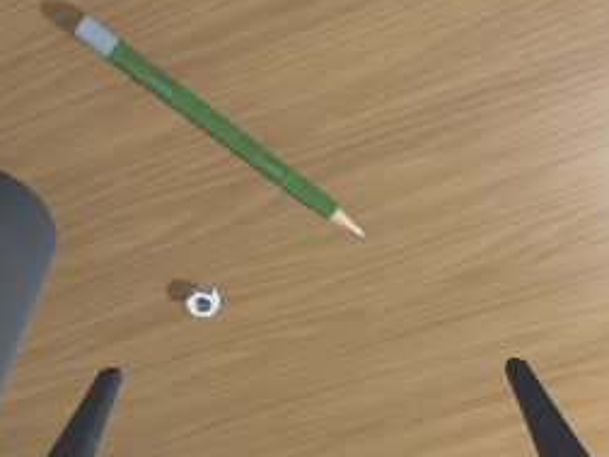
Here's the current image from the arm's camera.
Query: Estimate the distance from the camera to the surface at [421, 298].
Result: Its depth is about 10.5 inches.
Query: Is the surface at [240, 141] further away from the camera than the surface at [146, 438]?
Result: no
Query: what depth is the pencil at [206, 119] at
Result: Roughly 8.4 inches.
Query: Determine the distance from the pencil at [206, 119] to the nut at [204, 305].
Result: Roughly 3.6 inches.
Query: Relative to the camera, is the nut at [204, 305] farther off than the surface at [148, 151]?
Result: yes
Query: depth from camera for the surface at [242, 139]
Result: Estimated at 8.6 inches.
